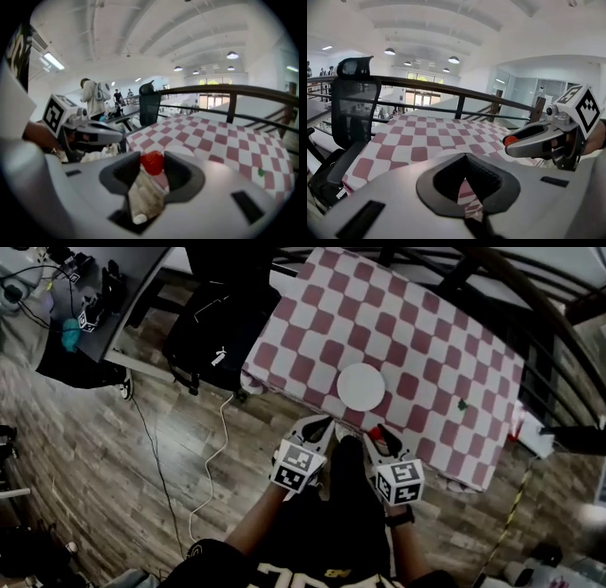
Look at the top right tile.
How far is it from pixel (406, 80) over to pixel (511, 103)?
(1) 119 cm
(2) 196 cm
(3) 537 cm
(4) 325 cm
1
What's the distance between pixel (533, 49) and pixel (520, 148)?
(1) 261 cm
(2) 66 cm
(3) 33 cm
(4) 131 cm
1
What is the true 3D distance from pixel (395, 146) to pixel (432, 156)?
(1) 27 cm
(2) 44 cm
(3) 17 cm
3
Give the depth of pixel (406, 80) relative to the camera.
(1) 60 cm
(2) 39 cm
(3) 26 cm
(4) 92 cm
1
